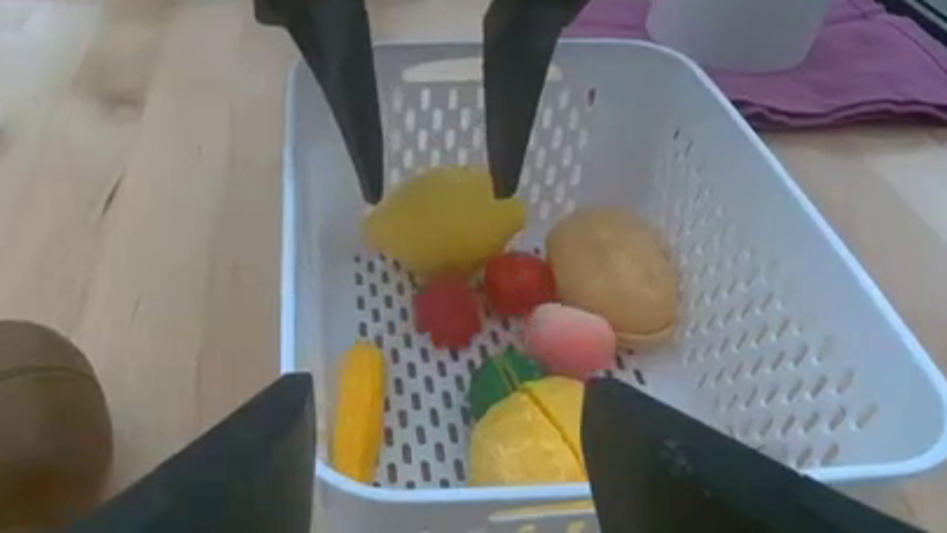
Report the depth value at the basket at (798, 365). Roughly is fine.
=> 22 cm
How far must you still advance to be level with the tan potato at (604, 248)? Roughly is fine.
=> 18 cm
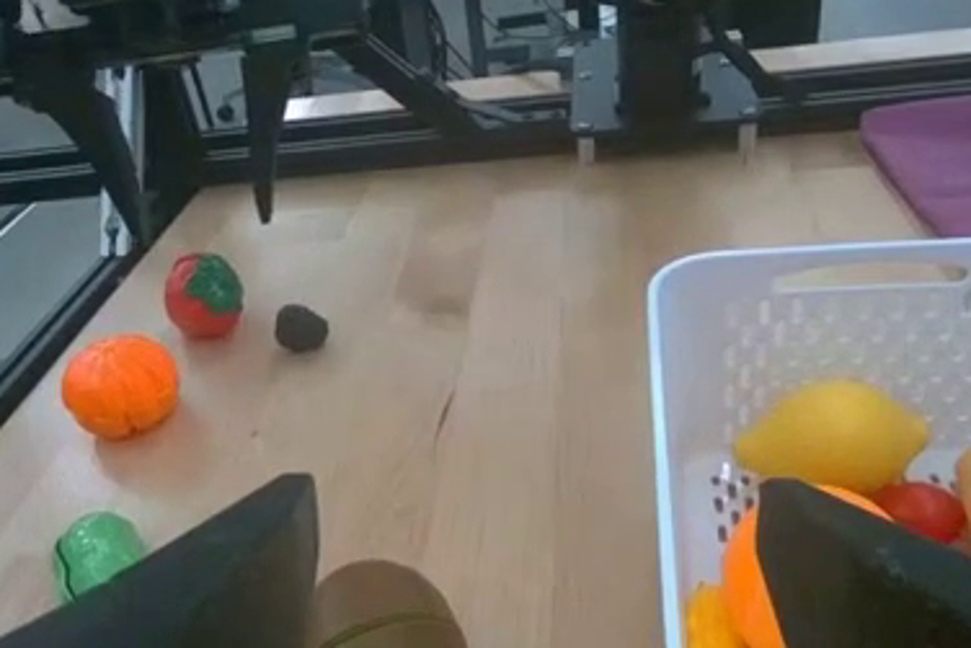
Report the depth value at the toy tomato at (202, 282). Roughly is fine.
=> 44 cm
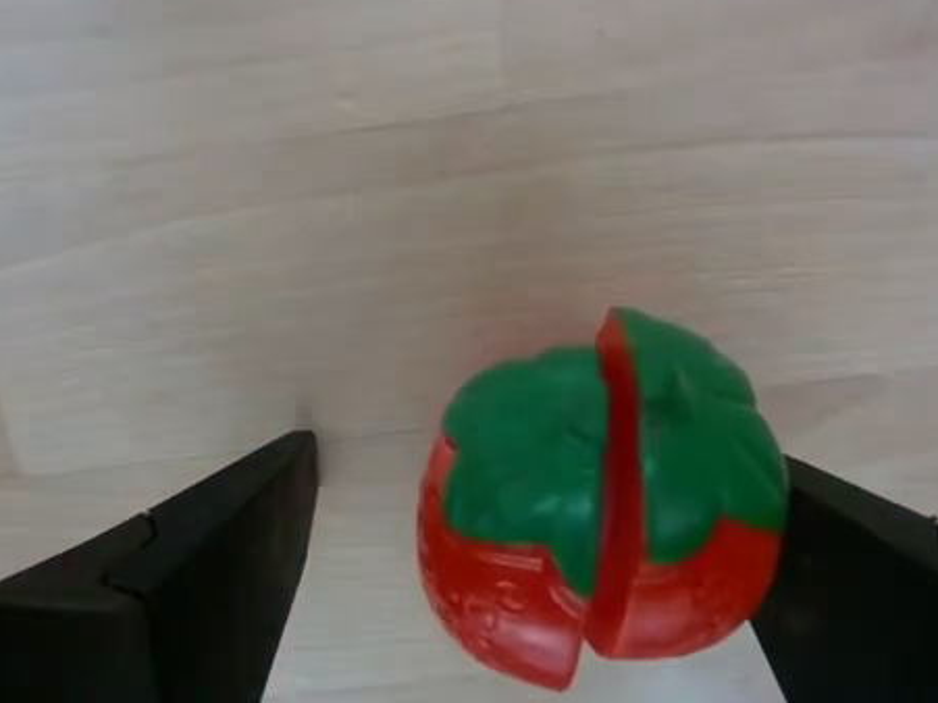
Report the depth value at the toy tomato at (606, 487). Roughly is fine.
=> 7 cm
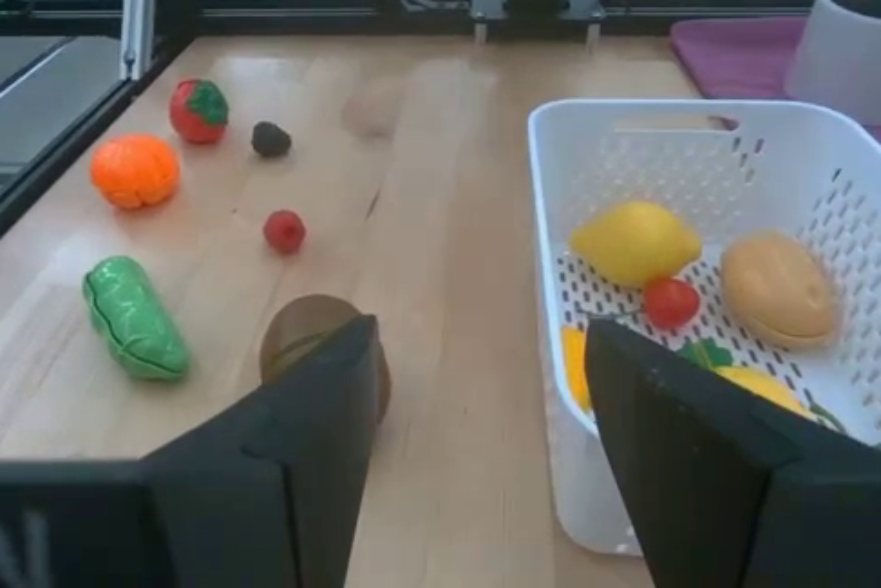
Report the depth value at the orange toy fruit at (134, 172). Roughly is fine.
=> 37 cm
